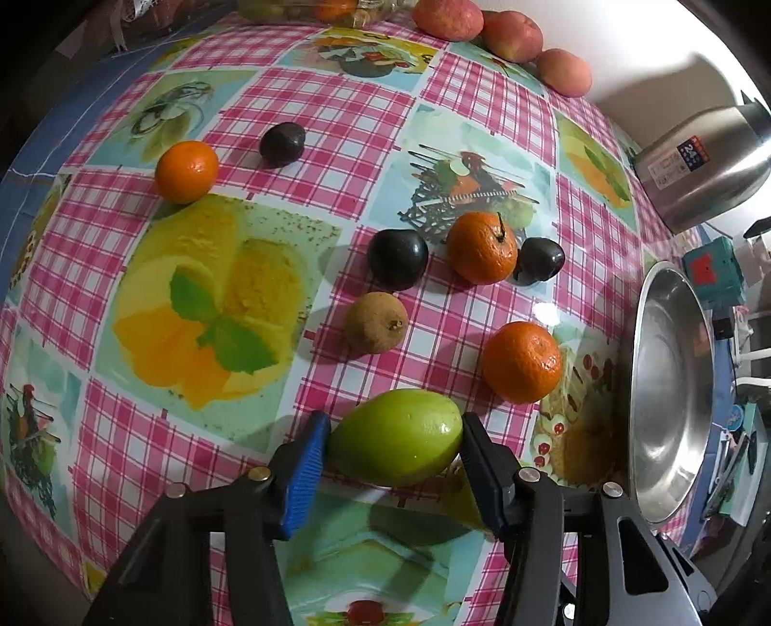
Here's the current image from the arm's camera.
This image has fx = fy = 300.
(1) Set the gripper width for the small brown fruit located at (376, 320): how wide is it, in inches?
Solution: Around 1.0 in across.
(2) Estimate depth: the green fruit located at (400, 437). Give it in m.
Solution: The camera is 0.097 m from the green fruit located at (400, 437).
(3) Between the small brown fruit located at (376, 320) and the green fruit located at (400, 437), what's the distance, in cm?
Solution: Close to 4.6 cm.
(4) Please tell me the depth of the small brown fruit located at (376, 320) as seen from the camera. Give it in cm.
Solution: 11.5 cm from the camera.
